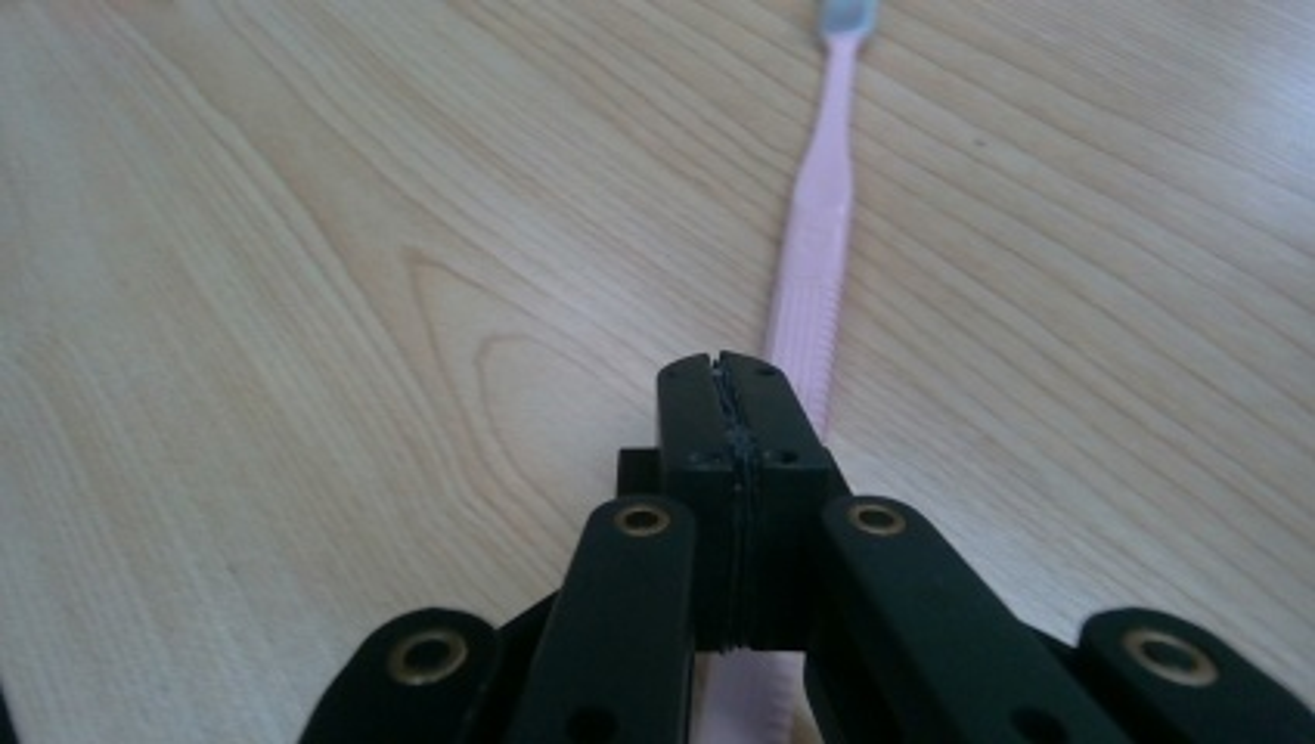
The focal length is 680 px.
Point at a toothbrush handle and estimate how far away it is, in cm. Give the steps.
Location: (811, 271)
Edge pixels: (786, 229), (848, 237)
Apparent span = sqrt((848 - 786)^2 + (237 - 229)^2) = 63 px
Real span: about 1.3 cm
Distance = focal length * real span / apparent span = 680 * 1.3 / 63 = 14.0 cm
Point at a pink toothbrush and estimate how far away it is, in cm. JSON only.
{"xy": [752, 677], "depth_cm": 8.6}
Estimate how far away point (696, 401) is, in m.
0.091
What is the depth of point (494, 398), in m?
0.130
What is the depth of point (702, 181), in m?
0.151
